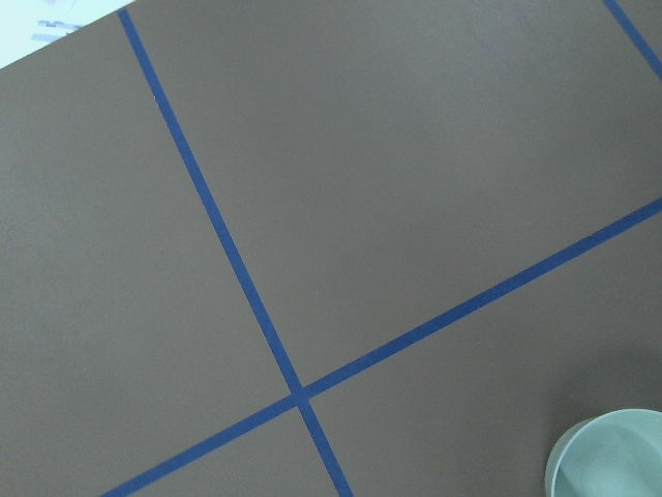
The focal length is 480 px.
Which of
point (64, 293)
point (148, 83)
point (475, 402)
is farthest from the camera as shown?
point (148, 83)

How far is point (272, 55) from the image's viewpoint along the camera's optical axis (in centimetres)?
44.4

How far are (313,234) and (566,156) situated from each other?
0.738 feet

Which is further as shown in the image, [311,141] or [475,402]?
[311,141]

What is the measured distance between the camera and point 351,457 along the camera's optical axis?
37.6 centimetres

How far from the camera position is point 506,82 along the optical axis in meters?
0.424

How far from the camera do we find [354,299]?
39.8cm

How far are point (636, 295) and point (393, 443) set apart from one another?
0.228 metres

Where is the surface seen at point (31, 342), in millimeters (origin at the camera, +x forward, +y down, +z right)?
(410, 78, -256)

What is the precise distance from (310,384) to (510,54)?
13.25 inches

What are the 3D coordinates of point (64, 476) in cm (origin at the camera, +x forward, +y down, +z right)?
(38.7, 18.3, -21.6)

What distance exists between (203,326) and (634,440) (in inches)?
13.75

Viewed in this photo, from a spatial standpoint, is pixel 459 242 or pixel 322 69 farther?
pixel 322 69

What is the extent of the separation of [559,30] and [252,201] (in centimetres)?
31.4

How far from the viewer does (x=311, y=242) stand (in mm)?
410

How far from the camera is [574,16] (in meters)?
0.431

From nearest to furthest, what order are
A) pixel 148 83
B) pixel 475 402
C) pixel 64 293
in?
pixel 475 402, pixel 64 293, pixel 148 83

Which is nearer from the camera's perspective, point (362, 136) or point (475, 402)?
point (475, 402)

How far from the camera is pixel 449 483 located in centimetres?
36.8

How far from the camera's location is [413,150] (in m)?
0.419

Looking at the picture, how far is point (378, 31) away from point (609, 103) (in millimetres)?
213

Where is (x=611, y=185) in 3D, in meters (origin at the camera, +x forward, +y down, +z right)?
(0.401, -0.054, 0.235)

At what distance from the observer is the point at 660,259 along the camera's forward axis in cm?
38.8
